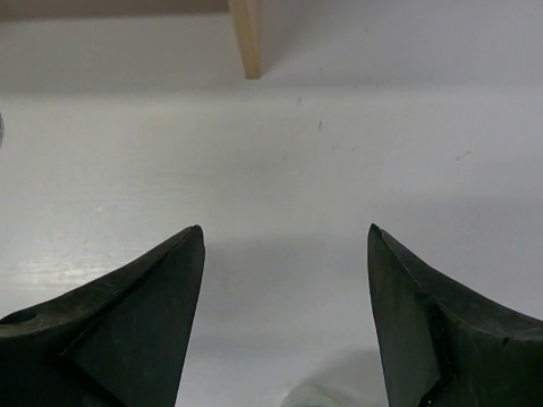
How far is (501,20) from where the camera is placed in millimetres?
484

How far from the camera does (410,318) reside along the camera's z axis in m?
0.089

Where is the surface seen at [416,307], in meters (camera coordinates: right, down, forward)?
(0.028, 0.020, 0.085)

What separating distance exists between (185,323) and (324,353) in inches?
11.76

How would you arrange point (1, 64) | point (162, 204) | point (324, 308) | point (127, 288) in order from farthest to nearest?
point (1, 64) > point (162, 204) > point (324, 308) > point (127, 288)

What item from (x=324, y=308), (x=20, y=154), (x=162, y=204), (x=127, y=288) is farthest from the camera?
(x=20, y=154)

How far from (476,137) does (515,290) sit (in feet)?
0.514

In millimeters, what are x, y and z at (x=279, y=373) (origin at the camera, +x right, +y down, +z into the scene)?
(7, 151, 402)

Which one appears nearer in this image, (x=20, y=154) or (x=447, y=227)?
(x=447, y=227)

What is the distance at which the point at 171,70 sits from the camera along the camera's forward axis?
501mm

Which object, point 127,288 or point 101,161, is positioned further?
point 101,161

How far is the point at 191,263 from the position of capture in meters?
0.137

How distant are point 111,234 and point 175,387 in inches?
14.14

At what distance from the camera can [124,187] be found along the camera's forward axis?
1.530ft

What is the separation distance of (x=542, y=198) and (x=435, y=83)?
0.529 ft

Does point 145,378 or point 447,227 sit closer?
point 145,378

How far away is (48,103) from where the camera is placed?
0.502m

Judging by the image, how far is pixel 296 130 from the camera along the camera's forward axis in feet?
1.534

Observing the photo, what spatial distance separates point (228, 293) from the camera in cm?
42.6

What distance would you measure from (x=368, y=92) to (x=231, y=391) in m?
0.326

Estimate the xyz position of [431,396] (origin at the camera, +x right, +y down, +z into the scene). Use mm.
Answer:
(27, 33, 76)

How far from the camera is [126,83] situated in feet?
1.645

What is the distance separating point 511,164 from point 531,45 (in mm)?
150
